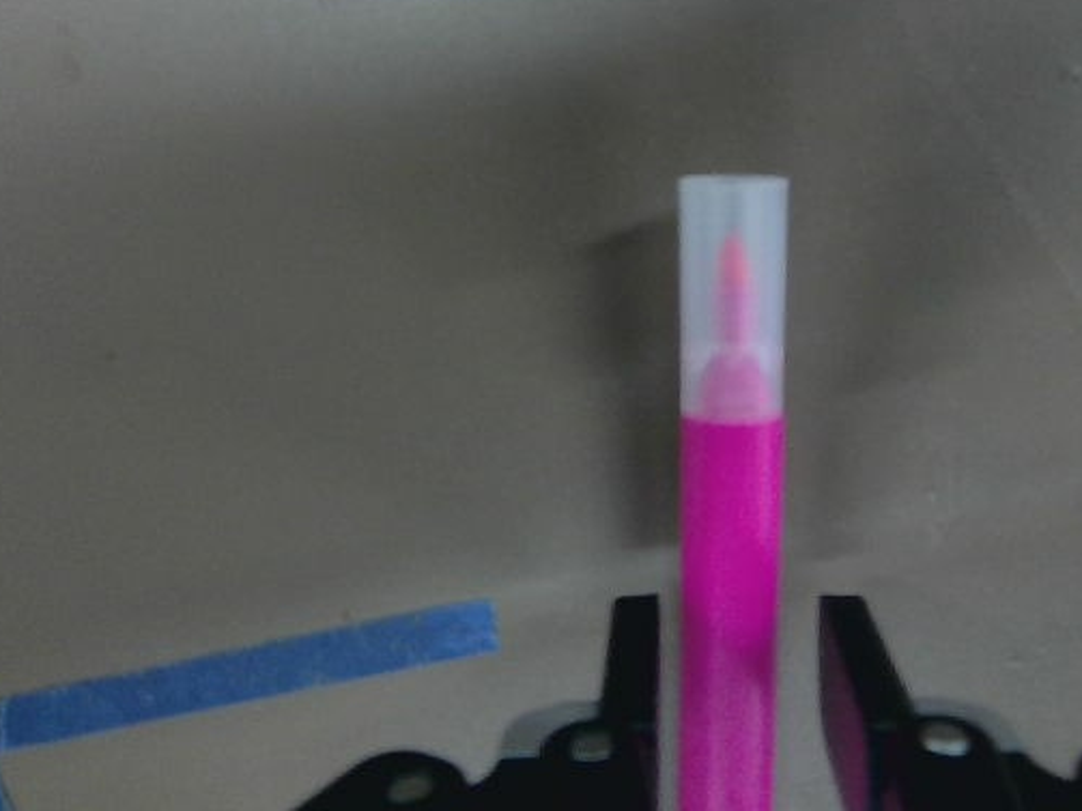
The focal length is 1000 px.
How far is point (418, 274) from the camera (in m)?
0.166
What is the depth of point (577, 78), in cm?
16.1
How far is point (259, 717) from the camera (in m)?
0.178
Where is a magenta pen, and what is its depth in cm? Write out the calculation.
Pixel: (730, 214)
Opposite edges: (682, 493), (781, 493)
Apparent size = 781 - 682 = 99 px
Real size ~ 1.5 cm
Distance from the camera = focal length * real size / apparent size = 1000 * 1.5 / 99 = 15.2 cm
